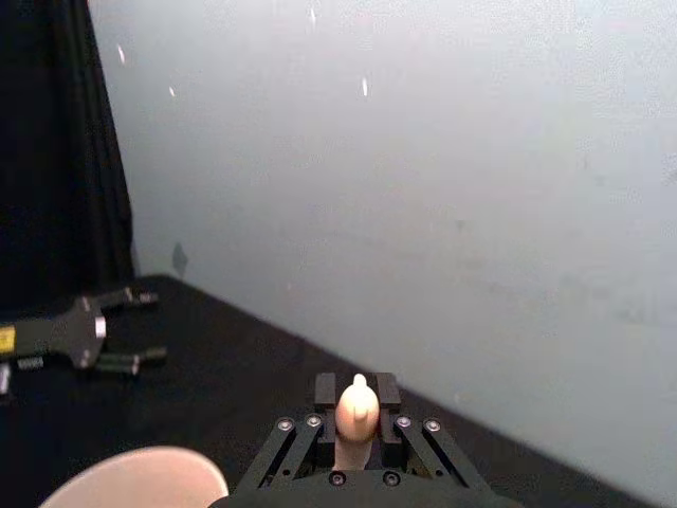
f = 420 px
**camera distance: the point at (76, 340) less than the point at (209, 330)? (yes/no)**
yes

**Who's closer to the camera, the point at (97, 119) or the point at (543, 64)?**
the point at (543, 64)

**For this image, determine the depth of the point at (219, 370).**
557 mm

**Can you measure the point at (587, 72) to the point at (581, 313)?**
204 mm

